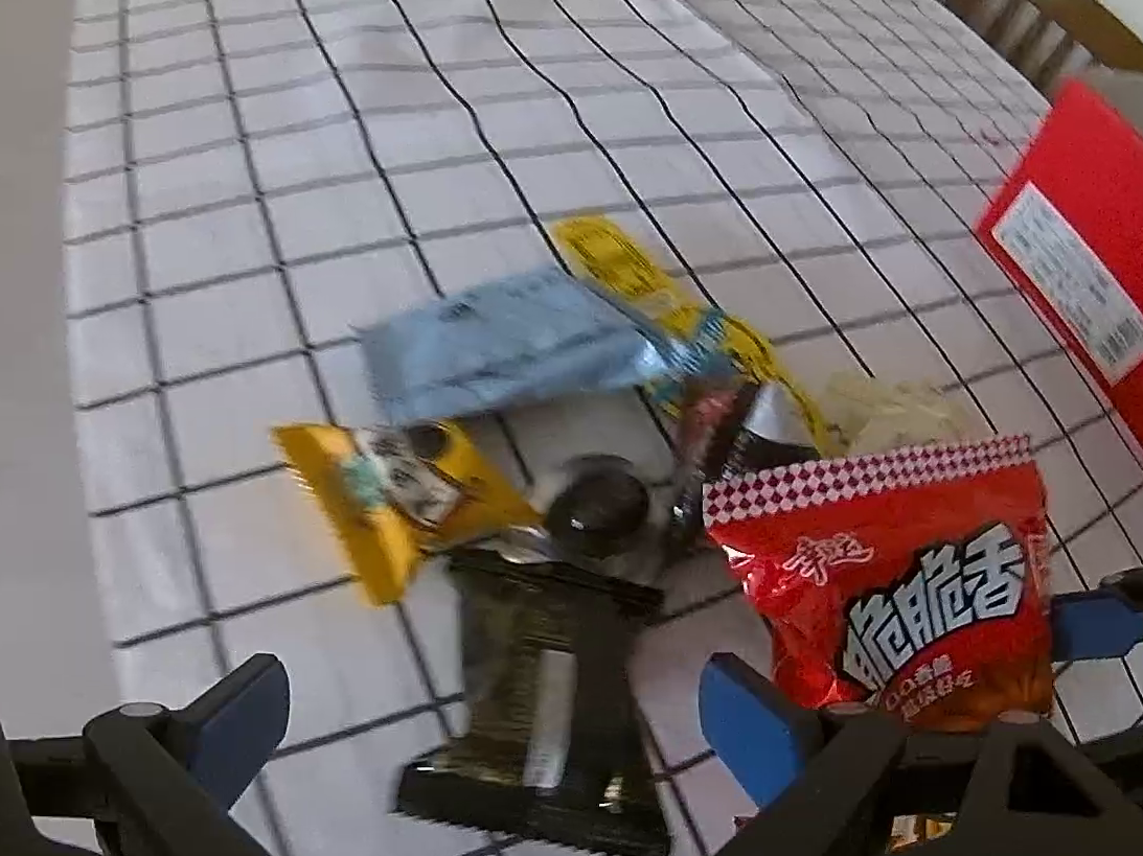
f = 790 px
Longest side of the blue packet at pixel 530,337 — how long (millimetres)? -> About 79 mm.
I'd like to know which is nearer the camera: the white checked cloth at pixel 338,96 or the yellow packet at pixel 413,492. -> The yellow packet.
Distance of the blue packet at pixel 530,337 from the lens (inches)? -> About 8.6 in.
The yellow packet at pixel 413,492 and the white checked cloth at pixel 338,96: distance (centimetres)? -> About 21.2 cm.
